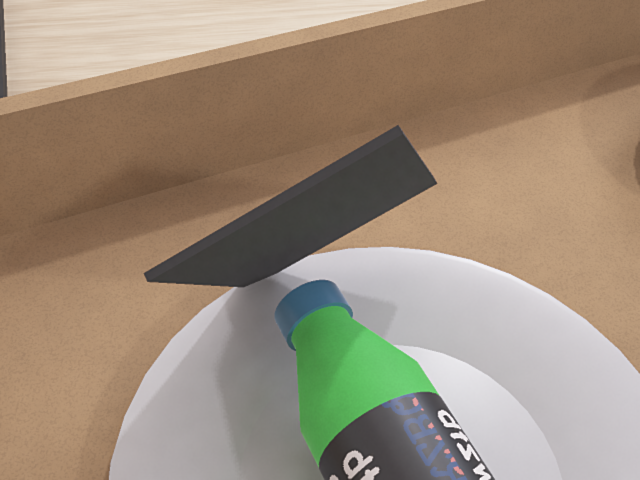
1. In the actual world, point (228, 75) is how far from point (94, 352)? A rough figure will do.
The real-world distance between point (228, 75) and point (94, 352) is approximately 148mm.
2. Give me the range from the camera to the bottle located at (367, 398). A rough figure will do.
In this image, the depth of the bottle located at (367, 398) is roughly 249mm.
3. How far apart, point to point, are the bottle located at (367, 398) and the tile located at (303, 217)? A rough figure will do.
As the crow flies, the bottle located at (367, 398) to the tile located at (303, 217) is 69mm.
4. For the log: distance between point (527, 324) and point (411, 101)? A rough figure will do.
The estimated distance from point (411, 101) to point (527, 324) is 165mm.
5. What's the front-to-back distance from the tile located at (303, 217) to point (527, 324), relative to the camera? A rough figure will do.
Seen from the camera, point (527, 324) lies further off than the tile located at (303, 217) by about 63mm.
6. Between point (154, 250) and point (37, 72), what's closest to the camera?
Between point (154, 250) and point (37, 72), the one that comes first in depth is point (154, 250).
